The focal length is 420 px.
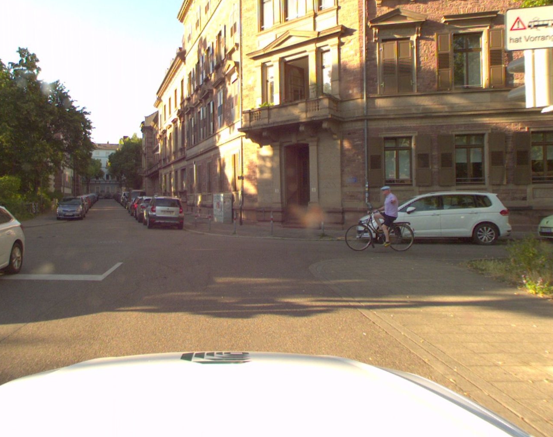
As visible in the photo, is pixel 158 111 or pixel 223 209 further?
pixel 158 111

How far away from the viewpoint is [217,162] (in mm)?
26130

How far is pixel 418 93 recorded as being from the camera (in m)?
17.6

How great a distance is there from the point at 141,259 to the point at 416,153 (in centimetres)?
1286

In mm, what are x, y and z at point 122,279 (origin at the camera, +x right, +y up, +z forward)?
(-2578, -1006, 6696)

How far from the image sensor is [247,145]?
21153mm

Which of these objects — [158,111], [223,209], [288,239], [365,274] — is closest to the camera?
[365,274]

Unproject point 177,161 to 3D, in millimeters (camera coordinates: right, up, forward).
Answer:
(-9602, 5359, 38592)

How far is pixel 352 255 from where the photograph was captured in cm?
996

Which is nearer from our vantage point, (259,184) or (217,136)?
(259,184)

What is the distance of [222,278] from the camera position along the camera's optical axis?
23.5 ft

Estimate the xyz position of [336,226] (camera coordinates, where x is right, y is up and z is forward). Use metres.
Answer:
(2.36, -0.32, 18.16)

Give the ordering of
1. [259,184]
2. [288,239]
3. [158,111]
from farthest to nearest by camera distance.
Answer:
[158,111], [259,184], [288,239]

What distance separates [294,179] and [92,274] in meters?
14.7

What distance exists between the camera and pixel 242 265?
27.1 feet

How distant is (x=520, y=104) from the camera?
56.9 ft

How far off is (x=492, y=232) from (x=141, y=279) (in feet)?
36.8

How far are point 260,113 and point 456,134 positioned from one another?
813 centimetres

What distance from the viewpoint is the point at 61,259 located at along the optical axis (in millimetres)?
8537

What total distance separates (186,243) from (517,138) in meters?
13.7

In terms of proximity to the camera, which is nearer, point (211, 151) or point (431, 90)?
point (431, 90)

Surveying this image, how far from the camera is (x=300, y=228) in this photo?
17.3m

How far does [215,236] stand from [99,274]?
20.9 ft
